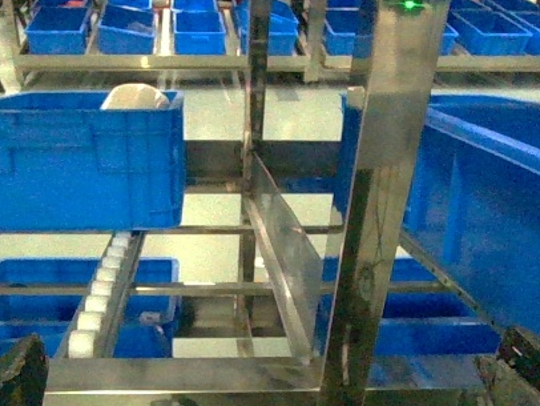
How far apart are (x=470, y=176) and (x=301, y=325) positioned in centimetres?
22.9

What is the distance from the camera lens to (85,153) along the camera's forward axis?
0.684 m

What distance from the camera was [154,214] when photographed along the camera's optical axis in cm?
72.8

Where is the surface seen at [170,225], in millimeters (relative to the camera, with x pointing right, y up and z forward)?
(-136, -32, 738)

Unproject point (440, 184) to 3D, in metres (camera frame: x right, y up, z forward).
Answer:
(0.193, 0.020, 0.635)

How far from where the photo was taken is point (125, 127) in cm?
68.3

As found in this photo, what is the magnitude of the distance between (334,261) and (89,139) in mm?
418

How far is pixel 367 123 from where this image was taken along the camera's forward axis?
32.7cm

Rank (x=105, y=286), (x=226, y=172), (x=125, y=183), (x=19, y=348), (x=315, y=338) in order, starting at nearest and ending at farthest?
1. (x=19, y=348)
2. (x=315, y=338)
3. (x=105, y=286)
4. (x=125, y=183)
5. (x=226, y=172)

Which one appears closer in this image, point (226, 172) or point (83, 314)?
point (83, 314)

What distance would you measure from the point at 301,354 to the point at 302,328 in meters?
0.035

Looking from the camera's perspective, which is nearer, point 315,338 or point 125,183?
point 315,338

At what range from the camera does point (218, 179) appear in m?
1.103

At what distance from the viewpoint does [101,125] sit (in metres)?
0.676

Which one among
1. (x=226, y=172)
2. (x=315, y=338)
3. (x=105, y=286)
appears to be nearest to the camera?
(x=315, y=338)

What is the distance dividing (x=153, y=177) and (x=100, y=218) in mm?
92

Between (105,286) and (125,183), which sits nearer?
(105,286)

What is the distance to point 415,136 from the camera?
338mm

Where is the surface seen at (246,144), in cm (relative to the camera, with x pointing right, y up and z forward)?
(-4.7, 11.7, 109.5)

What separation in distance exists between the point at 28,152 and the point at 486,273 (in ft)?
1.803

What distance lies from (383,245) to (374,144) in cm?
7.5

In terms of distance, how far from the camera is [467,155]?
1.860ft

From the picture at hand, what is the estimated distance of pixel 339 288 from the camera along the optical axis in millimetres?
384
